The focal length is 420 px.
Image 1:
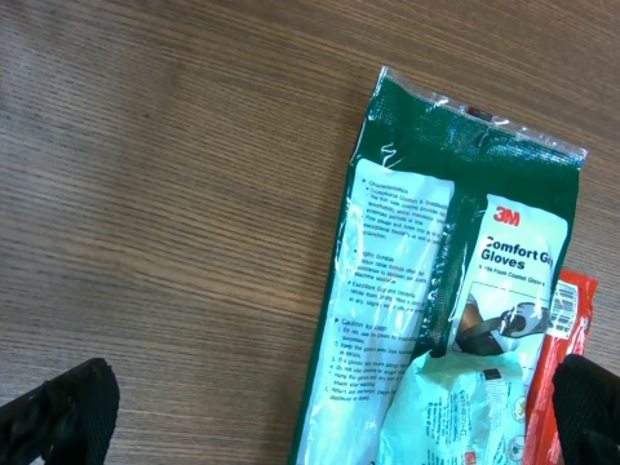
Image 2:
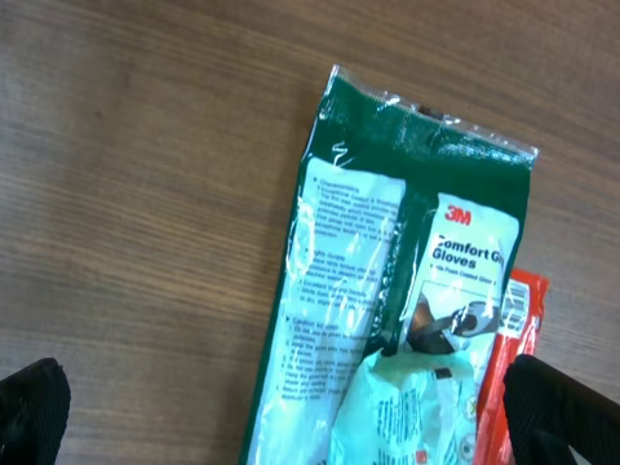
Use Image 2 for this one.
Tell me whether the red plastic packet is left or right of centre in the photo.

Right.

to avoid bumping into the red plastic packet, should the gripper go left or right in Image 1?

Left.

